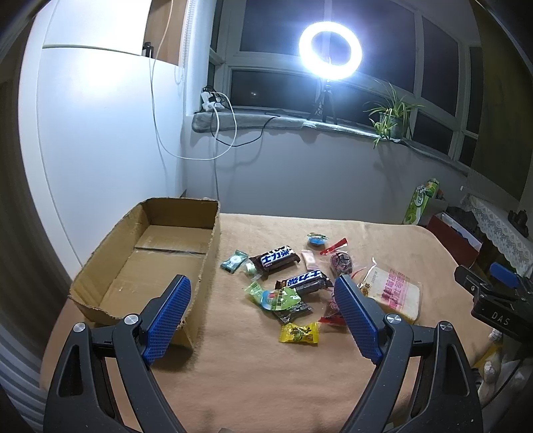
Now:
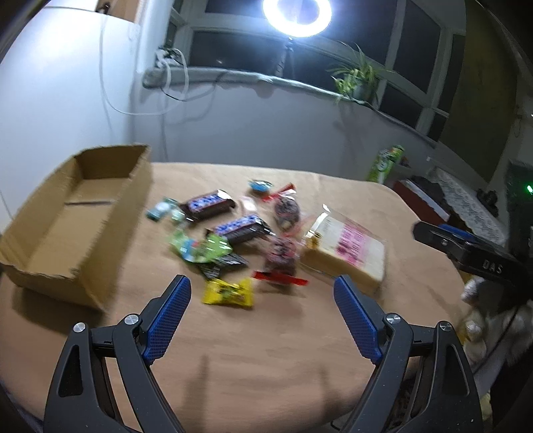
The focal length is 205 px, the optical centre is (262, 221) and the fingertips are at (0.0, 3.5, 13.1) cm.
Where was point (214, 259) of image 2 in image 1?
[287, 307]
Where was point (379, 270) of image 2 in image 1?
[414, 311]
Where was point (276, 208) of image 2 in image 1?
[332, 260]
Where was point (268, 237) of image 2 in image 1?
[329, 288]
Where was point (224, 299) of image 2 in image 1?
[296, 338]
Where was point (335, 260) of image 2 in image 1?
[381, 305]
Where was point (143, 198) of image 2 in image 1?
[216, 249]
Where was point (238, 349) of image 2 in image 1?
[307, 375]
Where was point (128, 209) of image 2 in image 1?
[210, 262]
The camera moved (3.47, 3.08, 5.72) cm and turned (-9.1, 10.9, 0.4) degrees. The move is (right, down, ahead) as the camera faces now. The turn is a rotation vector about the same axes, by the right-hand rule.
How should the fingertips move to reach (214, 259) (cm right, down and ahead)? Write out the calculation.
In image 1: (287, 307)
Lens distortion: too large to triangulate
Estimated depth ≈ 20.0 cm
Right of the camera = (x - centre x) * depth / focal length = (214 - 262) * 20.0 / 205 = -4.7 cm
Down from the camera = (y - centre y) * depth / focal length = (259 - 221) * 20.0 / 205 = 3.7 cm
Offset = (right, down, depth) - fingertips = (-4.7, 3.7, 20.0) - (0.0, 3.5, 13.1) = (-4.7, 0.2, 6.9) cm
If I closed now, would that point be between the fingertips? no
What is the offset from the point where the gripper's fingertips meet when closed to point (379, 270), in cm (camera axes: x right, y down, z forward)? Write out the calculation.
In image 1: (414, 311)
Lens distortion: too large to triangulate
Estimated depth ≈ 21.2 cm
Right of the camera ≈ 14.1 cm
Down from the camera ≈ 5.9 cm
Offset = (right, down, depth) - fingertips = (14.1, 5.9, 21.2) - (0.0, 3.5, 13.1) = (14.1, 2.4, 8.1) cm
If I closed now, would that point be between the fingertips? no
